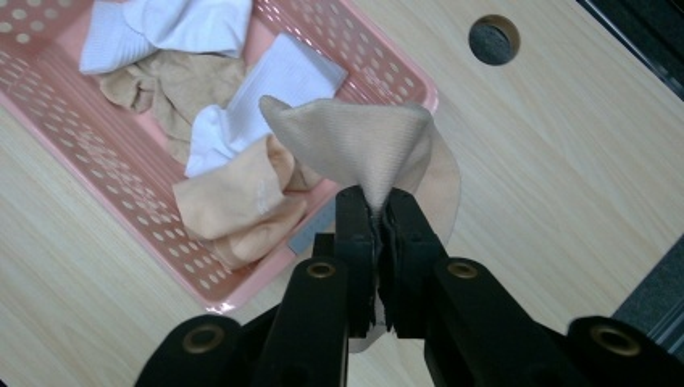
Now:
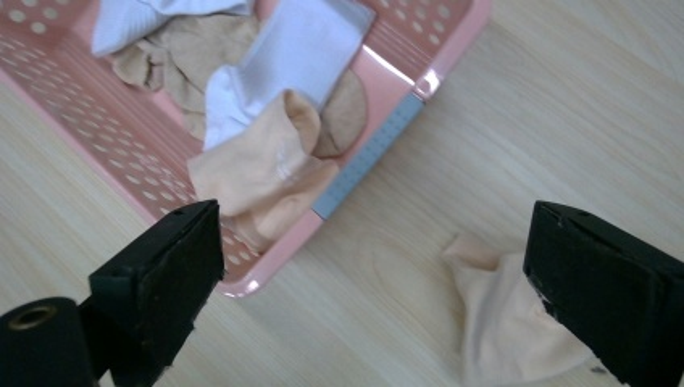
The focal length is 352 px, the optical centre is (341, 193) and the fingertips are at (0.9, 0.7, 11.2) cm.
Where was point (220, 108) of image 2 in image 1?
[205, 140]
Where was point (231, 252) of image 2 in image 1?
[210, 271]
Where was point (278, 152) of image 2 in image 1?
[258, 190]
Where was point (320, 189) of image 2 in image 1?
[290, 221]
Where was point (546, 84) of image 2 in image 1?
[476, 149]
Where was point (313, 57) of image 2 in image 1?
[293, 105]
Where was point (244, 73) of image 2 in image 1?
[232, 114]
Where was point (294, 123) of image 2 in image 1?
[273, 164]
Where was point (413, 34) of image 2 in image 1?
[378, 96]
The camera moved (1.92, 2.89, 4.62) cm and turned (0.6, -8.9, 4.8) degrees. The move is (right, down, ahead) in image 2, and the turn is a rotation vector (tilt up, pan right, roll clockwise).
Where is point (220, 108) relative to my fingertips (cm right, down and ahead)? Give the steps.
In image 1: (205, 140)
Lens distortion: small
Without the rotation = (205, 140) rotated by (-0.6, 8.9, -4.8) degrees = (261, 155)
Disparity in y = 155 - 108 = 47 px
Pixels from centre = 155 - 193 = -38 px
Depth = (focal length * move down - pixels from centre * move ahead) / disparity = (352 * 2.89 - (-38) * 4.62) / 47 = (1017.28 - (-175.56)) / 47 = 1192.84 / 47 = 25.4 cm
Right of the camera = (x - centre x) * depth / focal length = (220 - 341) * 25.4 / 352 = -8.7 cm
Down from the camera = (y - centre y) * depth / focal length = (108 - 193) * 25.4 / 352 = -6.1 cm
From the fingertips = (right, down, depth) - fingertips = (-8.7, -6.1, 25.4) - (0.9, 0.7, 11.2) = (-9.6, -6.8, 14.2) cm
Would closing now pinch that exact spot? no
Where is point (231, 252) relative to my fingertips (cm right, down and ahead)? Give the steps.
In image 1: (210, 271)
Lens distortion: small
Without the rotation = (210, 271) rotated by (-0.6, 8.9, -4.8) degrees = (276, 280)
Disparity in x = 276 - 231 = 45 px
Pixels from centre = 276 - 341 = -65 px
Depth = (focal length * move right - pixels from centre * move ahead) / disparity = (352 * 1.92 - (-65) * 4.62) / 45 = (675.84 - (-300.3)) / 45 = 976.14 / 45 = 21.7 cm
Right of the camera = (x - centre x) * depth / focal length = (231 - 341) * 21.7 / 352 = -6.8 cm
Down from the camera = (y - centre y) * depth / focal length = (252 - 193) * 21.7 / 352 = 3.6 cm
From the fingertips = (right, down, depth) - fingertips = (-6.8, 3.6, 21.7) - (0.9, 0.7, 11.2) = (-7.7, 2.9, 10.5) cm
Would closing now pinch that exact spot? no
